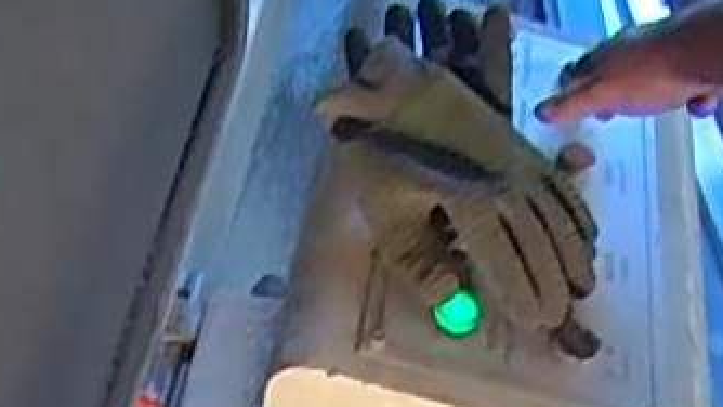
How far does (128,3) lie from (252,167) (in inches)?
46.17

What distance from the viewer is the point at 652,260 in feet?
2.902

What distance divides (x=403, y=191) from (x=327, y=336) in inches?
4.29

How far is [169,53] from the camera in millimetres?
786

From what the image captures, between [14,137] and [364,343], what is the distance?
246mm

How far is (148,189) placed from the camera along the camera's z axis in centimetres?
93.8

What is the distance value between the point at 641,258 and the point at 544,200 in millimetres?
95

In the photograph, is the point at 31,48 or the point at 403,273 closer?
the point at 31,48

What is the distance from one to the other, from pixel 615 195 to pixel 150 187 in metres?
0.345

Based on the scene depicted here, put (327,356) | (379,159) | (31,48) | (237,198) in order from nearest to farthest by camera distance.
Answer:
(31,48), (327,356), (379,159), (237,198)

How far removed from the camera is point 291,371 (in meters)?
0.752

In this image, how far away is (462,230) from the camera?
0.806 meters

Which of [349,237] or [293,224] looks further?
[293,224]

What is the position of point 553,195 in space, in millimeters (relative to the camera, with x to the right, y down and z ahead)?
(129, -5, 847)

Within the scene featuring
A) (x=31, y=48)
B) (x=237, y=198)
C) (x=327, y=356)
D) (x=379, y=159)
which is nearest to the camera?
(x=31, y=48)

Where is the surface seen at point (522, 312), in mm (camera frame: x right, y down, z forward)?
(98, 67, 767)

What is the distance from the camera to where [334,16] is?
2.236 metres

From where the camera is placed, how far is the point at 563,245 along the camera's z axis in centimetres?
82.8

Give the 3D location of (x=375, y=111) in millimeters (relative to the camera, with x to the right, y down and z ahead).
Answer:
(10, -63, 852)

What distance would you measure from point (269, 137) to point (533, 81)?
90.3 centimetres

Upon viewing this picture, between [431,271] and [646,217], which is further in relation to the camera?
[646,217]

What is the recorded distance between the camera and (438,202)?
81.1cm

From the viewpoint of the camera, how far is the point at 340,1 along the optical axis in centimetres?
227.5
